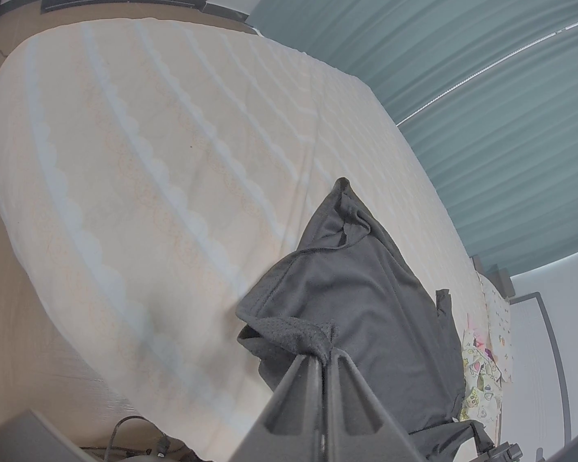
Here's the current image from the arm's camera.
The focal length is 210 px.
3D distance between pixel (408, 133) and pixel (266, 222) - 1583 mm
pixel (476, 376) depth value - 350 mm
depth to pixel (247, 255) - 189 mm
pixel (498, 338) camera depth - 726 mm
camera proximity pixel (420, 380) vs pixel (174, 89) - pixel (174, 89)
